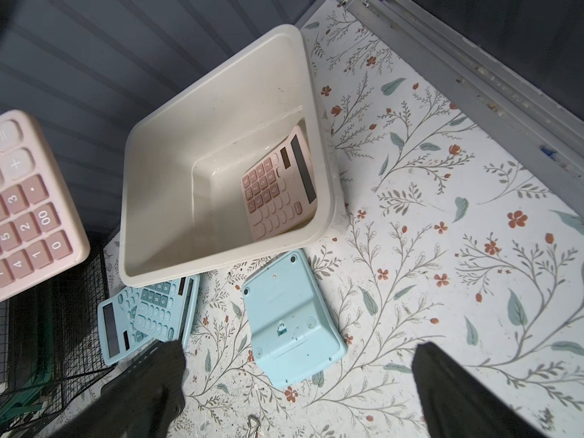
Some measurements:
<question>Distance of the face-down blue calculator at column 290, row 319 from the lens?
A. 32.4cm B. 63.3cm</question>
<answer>A</answer>
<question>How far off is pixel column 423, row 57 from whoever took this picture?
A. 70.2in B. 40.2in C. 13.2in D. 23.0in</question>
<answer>C</answer>
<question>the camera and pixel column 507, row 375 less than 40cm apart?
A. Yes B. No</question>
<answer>A</answer>
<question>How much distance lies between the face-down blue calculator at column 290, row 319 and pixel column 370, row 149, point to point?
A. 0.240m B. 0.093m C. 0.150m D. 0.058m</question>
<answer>A</answer>
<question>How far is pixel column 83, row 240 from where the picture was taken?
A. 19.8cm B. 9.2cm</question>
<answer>A</answer>
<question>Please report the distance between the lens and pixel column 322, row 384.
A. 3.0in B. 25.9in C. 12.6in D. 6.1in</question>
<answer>C</answer>
